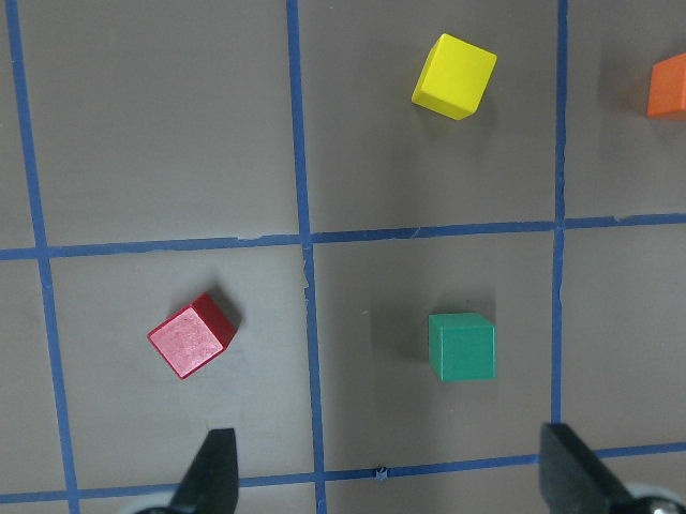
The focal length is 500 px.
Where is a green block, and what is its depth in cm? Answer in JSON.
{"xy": [461, 337], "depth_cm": 43.3}
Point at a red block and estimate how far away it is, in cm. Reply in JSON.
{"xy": [198, 332], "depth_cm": 41.7}
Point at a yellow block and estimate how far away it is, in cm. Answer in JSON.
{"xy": [458, 69], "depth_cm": 40.5}
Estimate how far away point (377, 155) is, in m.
0.458
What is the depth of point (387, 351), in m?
0.484
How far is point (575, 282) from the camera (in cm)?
48.5
